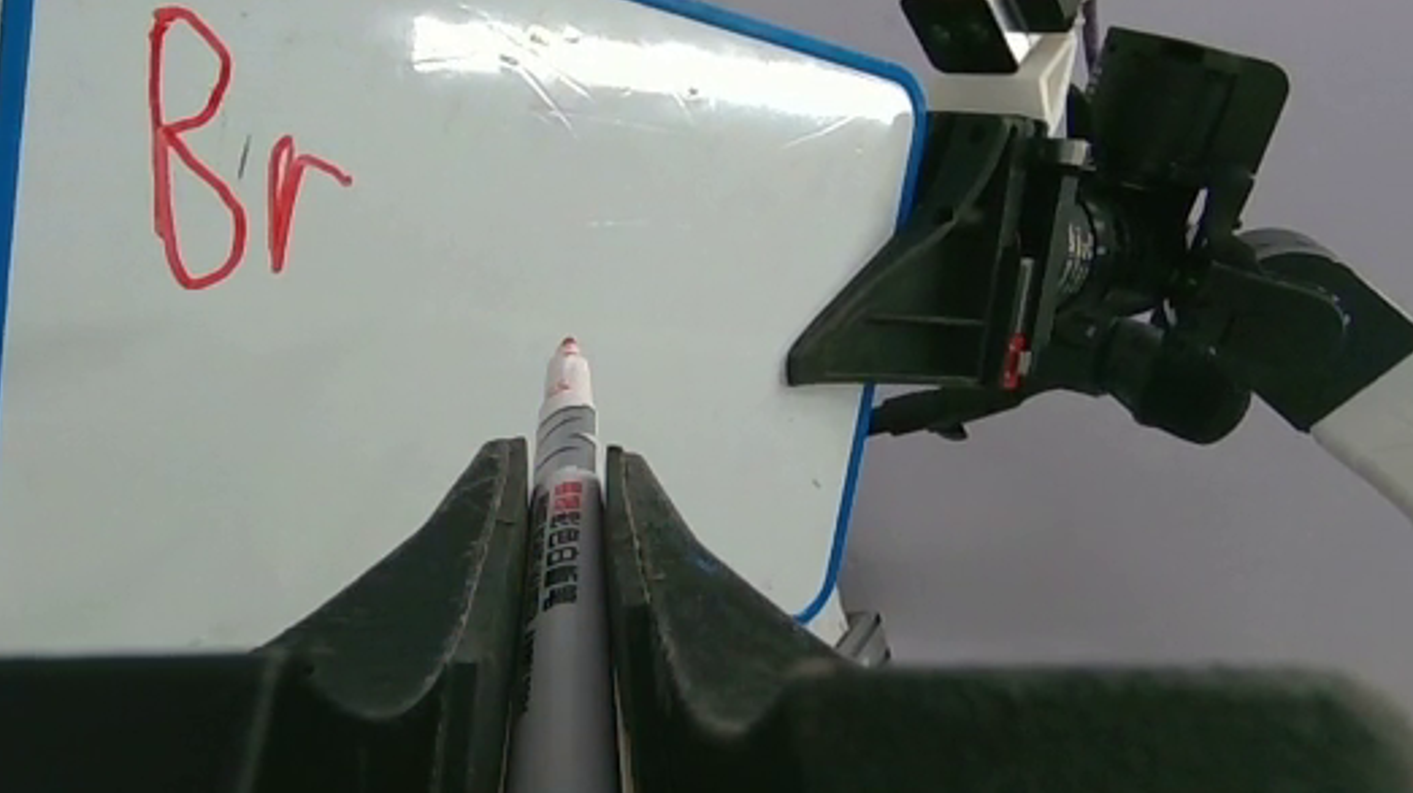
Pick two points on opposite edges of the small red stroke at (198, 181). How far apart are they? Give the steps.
True span: about 6.4 cm
Edges: (187, 8), (205, 289)
Span in the image = sqrt((205 - 187)^2 + (289 - 8)^2) = 282 px
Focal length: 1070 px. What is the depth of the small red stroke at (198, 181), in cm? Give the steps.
Depth = focal length * true span / span in the image = 1070 * 6.4 / 282 = 24.3 cm
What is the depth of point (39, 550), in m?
0.24
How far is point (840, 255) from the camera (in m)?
0.38
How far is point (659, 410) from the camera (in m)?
0.34
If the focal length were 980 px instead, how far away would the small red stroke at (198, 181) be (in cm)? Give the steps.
Depth = focal length * true span / span in the image = 980 * 6.4 / 282 = 22.2 cm
